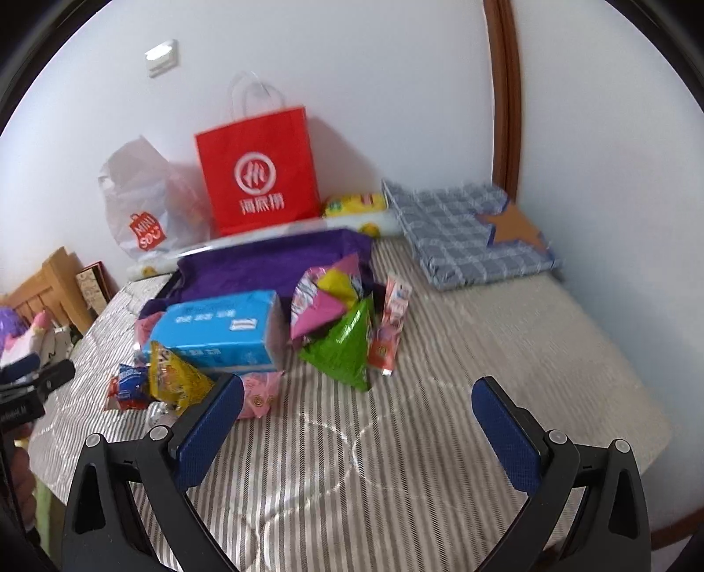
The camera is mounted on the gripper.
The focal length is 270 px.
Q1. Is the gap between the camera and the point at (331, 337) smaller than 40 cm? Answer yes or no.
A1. yes

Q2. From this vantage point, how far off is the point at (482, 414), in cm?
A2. Approximately 9.4 cm.

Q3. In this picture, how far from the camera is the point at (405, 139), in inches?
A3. 21.4 in from the camera.

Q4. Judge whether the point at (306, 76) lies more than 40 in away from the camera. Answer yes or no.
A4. no

